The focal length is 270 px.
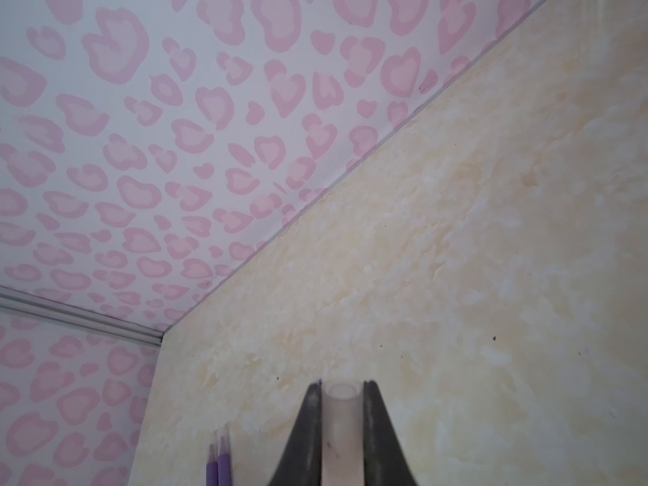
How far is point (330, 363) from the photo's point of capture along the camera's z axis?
0.37 metres

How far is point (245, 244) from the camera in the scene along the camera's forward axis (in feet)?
2.19

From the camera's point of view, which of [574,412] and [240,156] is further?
[240,156]

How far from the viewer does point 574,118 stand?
0.958 feet

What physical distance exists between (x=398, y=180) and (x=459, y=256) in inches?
6.69

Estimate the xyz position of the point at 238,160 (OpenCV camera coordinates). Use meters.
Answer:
(-0.162, -0.148, 0.534)

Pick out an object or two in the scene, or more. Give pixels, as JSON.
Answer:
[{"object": "clear pen cap", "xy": [341, 420]}]

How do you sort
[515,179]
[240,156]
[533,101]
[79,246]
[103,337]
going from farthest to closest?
[103,337] → [79,246] → [240,156] → [533,101] → [515,179]

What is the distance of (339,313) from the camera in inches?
15.60

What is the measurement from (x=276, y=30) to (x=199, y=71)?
131mm

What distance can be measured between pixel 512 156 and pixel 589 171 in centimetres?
8.0

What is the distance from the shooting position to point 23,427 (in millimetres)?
578

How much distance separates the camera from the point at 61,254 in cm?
61.1

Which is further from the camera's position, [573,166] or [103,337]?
[103,337]

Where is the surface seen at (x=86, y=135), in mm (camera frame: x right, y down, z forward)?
(-389, -165, 473)

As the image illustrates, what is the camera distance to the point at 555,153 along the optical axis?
0.29m

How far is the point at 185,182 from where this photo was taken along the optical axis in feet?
1.79

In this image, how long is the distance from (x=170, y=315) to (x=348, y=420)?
848mm
